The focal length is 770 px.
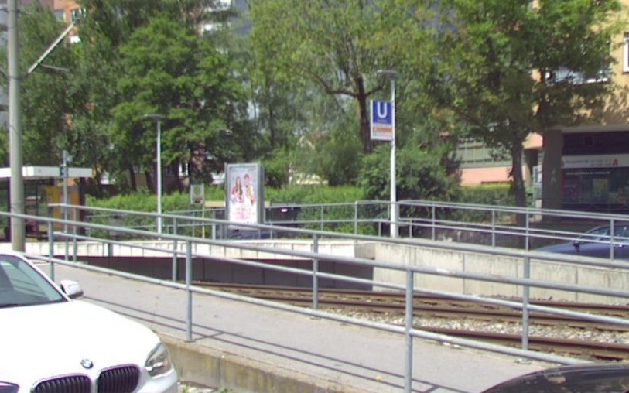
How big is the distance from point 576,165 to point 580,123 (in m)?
7.14

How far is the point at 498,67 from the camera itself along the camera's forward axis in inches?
988

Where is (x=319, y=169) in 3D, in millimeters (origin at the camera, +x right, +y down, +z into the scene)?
(330, -1612, 49032)

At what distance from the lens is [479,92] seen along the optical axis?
24.4 metres

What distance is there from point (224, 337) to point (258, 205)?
49.2 feet

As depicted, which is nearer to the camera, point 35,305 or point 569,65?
point 35,305

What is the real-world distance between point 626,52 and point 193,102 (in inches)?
1426

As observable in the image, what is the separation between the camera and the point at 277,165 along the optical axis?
52402 millimetres

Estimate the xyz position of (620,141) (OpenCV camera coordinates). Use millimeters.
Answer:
(11814, -2049, 29901)

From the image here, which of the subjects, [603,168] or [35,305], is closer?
[35,305]

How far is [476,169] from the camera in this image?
219 feet

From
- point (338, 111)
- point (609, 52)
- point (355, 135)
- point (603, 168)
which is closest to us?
point (609, 52)

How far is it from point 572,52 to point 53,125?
140 feet

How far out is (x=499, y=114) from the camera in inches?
940

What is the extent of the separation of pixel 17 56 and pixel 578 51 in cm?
1551

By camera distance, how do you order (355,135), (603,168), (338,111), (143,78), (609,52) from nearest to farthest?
1. (609,52)
2. (603,168)
3. (355,135)
4. (338,111)
5. (143,78)

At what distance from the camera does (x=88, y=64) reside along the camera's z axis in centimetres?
5267

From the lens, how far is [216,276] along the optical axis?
68.8ft

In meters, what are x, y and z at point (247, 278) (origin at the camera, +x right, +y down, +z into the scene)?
(-1.73, 2.07, 20.03)

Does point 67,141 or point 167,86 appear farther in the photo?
point 67,141

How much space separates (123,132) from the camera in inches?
2081

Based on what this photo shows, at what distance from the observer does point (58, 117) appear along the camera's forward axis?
5290cm

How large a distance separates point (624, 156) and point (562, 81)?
235 inches
